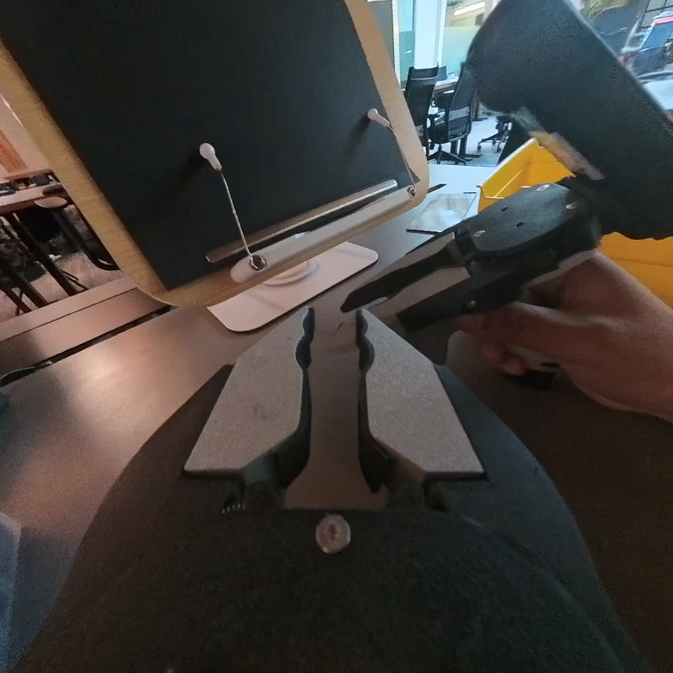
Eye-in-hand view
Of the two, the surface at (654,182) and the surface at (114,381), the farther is the surface at (114,381).
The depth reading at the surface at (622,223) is 4.8 inches.
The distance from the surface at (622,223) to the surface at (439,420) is 5.1 inches.
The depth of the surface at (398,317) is 6.1 inches.
